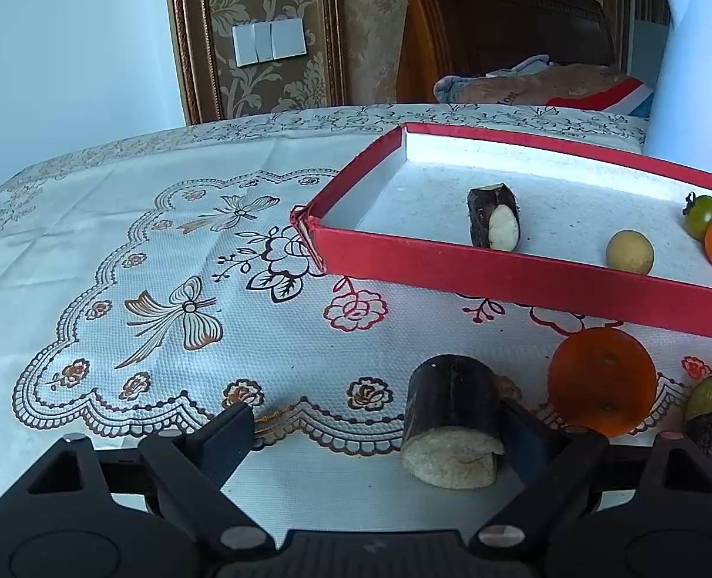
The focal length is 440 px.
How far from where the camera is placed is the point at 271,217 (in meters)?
0.307

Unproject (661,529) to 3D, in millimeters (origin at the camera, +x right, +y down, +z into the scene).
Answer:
(49, 39, 50)

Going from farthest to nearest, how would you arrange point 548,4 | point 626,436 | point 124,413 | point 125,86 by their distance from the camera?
1. point 548,4
2. point 125,86
3. point 124,413
4. point 626,436

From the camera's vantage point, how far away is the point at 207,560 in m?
0.055

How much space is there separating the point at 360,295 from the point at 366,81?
105.2cm

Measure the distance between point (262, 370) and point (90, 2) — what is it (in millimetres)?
843

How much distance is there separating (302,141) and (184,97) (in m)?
0.474

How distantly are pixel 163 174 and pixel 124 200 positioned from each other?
5.7 centimetres

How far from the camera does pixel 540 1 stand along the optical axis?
4.589 feet

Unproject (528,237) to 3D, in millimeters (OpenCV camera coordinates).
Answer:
(109, -34, 263)

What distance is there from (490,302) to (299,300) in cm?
9.8

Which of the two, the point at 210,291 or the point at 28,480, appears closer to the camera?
the point at 28,480

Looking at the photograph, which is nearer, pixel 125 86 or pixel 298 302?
pixel 298 302

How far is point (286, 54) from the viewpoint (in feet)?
2.859

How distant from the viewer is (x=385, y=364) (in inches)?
7.33

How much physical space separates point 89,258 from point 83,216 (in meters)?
0.101

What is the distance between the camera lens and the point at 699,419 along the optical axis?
0.115m

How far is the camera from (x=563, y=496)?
6.7 cm

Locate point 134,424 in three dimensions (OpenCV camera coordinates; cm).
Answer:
(-9.5, 5.6, 16.4)

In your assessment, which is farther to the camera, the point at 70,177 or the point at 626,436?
the point at 70,177

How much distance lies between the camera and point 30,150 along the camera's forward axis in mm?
662

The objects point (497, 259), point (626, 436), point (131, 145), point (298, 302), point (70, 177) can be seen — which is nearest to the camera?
point (626, 436)

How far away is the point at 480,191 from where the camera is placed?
0.228 metres
